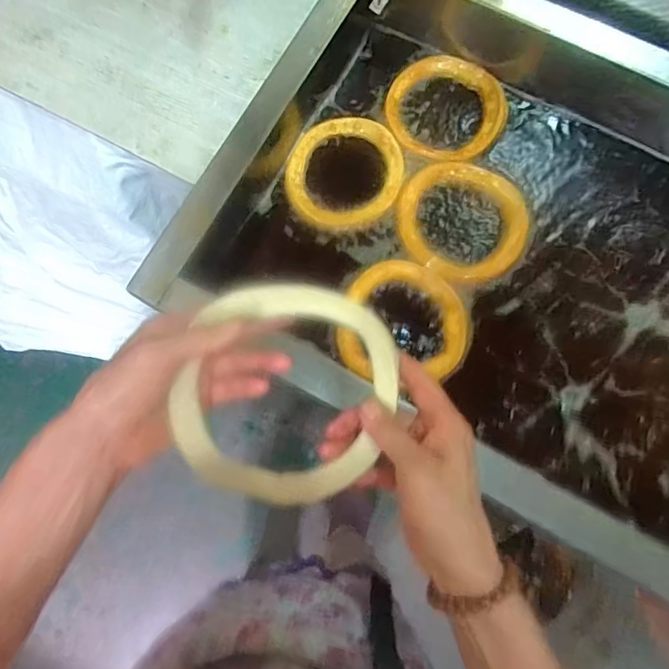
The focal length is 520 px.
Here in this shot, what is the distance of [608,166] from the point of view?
0.710m

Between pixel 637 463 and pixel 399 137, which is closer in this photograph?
pixel 637 463

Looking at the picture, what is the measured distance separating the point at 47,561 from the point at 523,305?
0.572m

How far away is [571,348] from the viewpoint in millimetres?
647

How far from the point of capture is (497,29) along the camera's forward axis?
2.332ft

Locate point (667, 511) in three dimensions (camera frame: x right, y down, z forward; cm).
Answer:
(38.2, 20.3, 60.4)

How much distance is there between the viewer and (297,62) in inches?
24.61

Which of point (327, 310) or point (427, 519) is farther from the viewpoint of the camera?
point (327, 310)

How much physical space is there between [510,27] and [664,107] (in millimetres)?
233

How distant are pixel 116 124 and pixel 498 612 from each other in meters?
0.675

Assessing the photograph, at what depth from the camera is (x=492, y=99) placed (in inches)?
28.10

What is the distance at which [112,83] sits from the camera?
67.0 centimetres

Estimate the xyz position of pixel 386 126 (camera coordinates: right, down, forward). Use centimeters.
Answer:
(6.9, -28.0, 69.5)

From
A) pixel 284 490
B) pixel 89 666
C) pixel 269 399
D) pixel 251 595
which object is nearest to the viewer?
pixel 284 490

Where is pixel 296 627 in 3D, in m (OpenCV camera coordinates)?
(-0.042, 0.325, 0.572)

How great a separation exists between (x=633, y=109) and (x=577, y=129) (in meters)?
0.088

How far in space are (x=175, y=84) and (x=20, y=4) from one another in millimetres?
251

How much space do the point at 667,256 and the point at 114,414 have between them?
68.9 centimetres

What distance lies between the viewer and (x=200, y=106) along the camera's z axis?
0.664m

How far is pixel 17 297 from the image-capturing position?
0.893m

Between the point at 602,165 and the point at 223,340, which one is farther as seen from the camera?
the point at 602,165

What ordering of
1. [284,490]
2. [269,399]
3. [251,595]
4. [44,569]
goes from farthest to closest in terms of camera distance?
[251,595] → [269,399] → [284,490] → [44,569]

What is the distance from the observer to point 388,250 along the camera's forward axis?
2.175 ft
